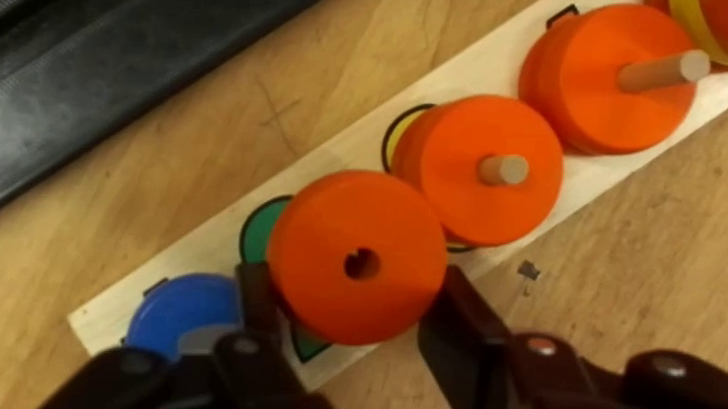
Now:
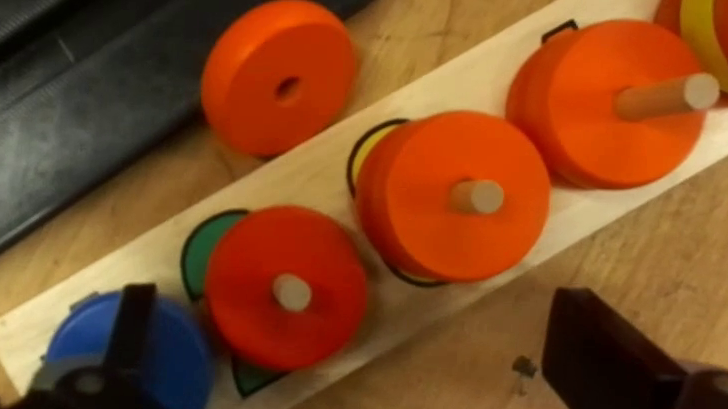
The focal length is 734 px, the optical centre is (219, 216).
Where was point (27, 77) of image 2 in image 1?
[84, 3]
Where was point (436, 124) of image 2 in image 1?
moved
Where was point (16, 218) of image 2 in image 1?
[77, 129]
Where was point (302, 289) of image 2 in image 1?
moved
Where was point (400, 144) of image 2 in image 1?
moved
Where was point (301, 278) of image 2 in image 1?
moved
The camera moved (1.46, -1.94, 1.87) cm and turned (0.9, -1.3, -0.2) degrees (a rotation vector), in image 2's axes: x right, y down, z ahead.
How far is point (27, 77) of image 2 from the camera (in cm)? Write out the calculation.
In image 1: (84, 3)
Lens distortion: small
Without the rotation = (84, 3) rotated by (-0.9, 1.3, 0.2) degrees = (102, 16)
Disparity in x = 102 − 27 = 75 px
Pixels from centre = 102 − 219 = -117 px
Depth = (focal length × move right − pixels from centre × move ahead) ÷ disparity = (734 × 1.46 − (-117) × 1.87) ÷ 75 = (1071.64 − (-218.79)) ÷ 75 = 1290.43 ÷ 75 = 17.2 cm
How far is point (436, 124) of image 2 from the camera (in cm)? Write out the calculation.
In image 1: it moved, so can't triangulate
Estimated depth ≈ 15.0 cm
